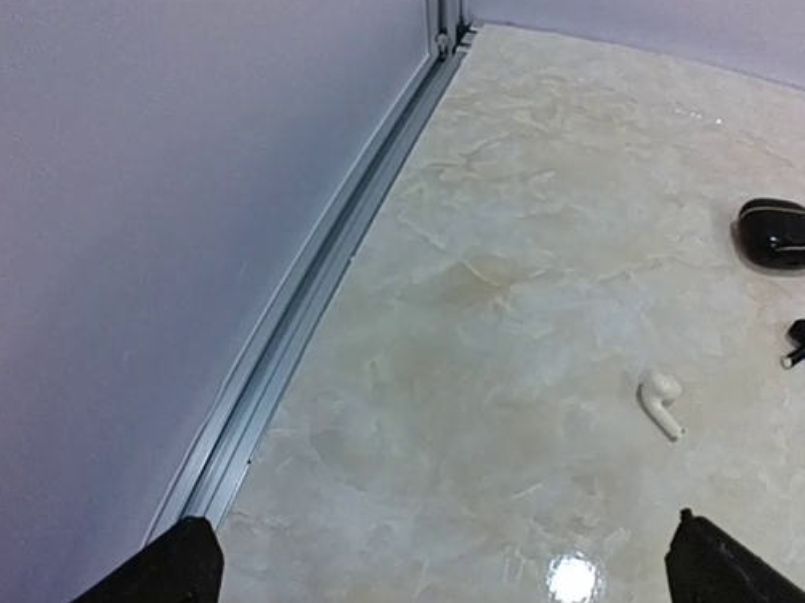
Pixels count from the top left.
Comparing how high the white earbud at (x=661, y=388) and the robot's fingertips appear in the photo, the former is higher.
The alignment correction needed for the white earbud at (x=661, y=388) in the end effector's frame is 9.8 cm to the right and 5.5 cm down.
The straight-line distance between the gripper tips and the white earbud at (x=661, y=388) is 16.8 cm.
